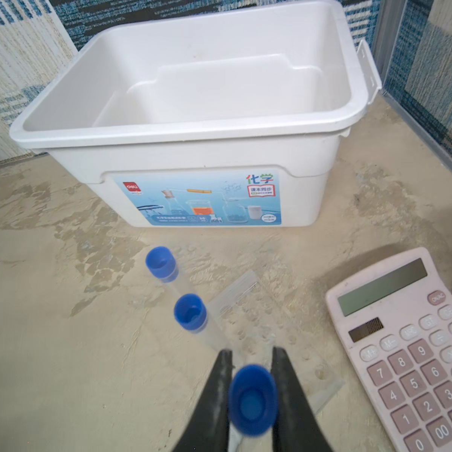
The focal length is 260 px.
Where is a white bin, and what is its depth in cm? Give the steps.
Location: (199, 127)
Opposite edges: (41, 149), (368, 104)
Span in pixels = √((368 - 41)² + (149 - 104)²) = 330 px
Actual span ≈ 28.1 cm
Depth = focal length × actual span / span in pixels = 260 × 28.1 / 330 = 22.1 cm
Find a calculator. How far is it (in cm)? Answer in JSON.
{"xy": [443, 390], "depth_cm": 21.6}
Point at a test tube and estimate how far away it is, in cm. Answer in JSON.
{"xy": [162, 264], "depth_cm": 15.0}
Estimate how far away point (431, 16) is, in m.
0.410
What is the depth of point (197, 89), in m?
0.399
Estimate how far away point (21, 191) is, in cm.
46.3
